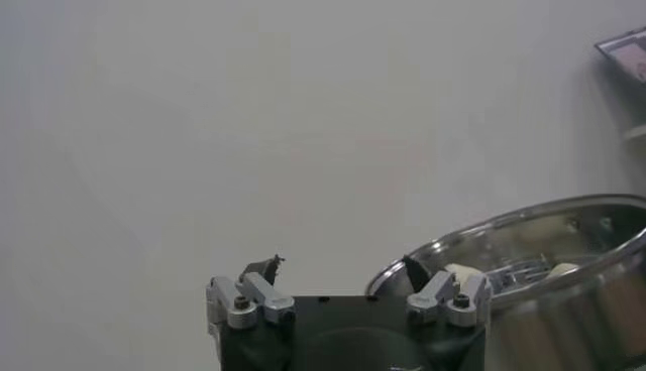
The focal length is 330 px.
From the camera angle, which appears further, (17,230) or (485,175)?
(485,175)

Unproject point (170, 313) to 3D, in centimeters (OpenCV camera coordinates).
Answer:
(-28.4, 23.1, 60.5)

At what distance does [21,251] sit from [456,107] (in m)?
0.922

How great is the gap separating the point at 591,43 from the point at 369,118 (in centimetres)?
74.9

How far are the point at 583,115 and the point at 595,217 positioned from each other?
2.299ft

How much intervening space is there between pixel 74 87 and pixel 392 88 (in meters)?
0.641

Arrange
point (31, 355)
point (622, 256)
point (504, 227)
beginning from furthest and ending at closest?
point (31, 355) > point (504, 227) > point (622, 256)

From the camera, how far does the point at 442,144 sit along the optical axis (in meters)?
0.767

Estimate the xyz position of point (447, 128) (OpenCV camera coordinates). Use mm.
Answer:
(288, -137, 777)

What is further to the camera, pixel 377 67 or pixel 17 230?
pixel 377 67

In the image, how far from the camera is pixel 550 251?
42.4 cm

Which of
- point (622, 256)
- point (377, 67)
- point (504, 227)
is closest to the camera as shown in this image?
point (622, 256)

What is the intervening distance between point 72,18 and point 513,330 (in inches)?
33.28

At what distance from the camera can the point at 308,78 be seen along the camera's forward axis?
2.347ft

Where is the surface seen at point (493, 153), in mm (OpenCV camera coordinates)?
(406, -80, 797)

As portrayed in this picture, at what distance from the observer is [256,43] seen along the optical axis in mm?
701

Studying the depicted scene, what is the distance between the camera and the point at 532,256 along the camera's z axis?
1.428 feet

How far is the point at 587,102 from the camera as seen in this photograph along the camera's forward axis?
90.8 cm

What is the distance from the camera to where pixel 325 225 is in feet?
2.234

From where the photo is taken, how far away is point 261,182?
666 mm

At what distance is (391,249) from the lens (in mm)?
699

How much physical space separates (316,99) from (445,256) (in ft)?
1.379

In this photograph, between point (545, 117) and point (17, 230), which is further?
point (545, 117)
